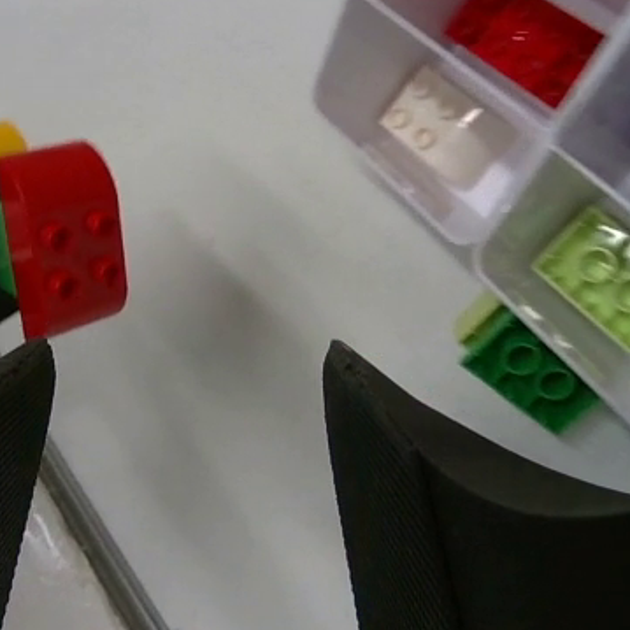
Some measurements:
**Taking the green brick seen at (506, 357) as the starting point, is the red lego seen at (58, 193) up or down in the frame?**
Up

**Does the red lego seen at (58, 193) have a width below 7 centimeters? (Y/N)**
Y

**In the picture, would the green brick seen at (506, 357) be moved right or left to get to the red lego seen at (58, 193)?**
Left

